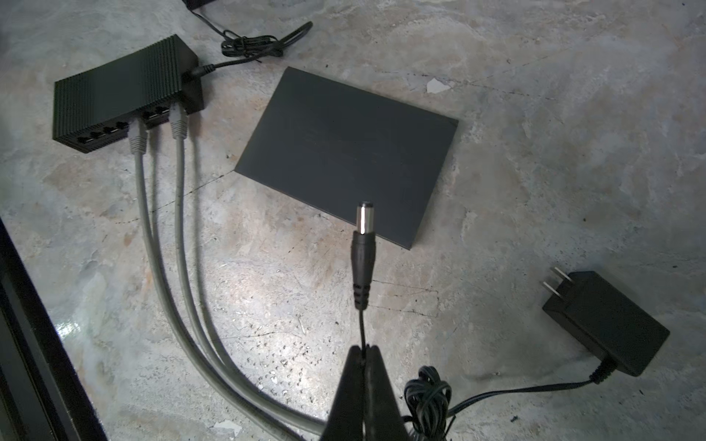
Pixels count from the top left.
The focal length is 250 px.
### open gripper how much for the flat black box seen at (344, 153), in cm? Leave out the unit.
10.2

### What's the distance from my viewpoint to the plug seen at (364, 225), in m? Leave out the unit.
0.084

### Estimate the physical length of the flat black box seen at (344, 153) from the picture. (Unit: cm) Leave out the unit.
15.9

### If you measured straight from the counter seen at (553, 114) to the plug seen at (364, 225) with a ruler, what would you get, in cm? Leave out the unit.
22.0

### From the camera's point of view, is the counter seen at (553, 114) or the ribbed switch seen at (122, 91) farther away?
ribbed switch

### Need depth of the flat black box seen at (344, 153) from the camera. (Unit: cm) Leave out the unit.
20.2

